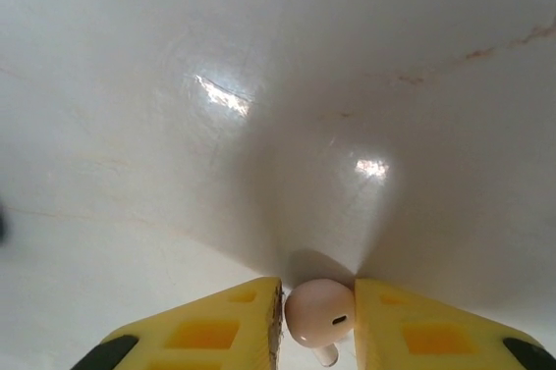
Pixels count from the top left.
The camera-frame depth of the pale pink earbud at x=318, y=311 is 3.4 in.
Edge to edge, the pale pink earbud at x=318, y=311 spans 0.7 in.
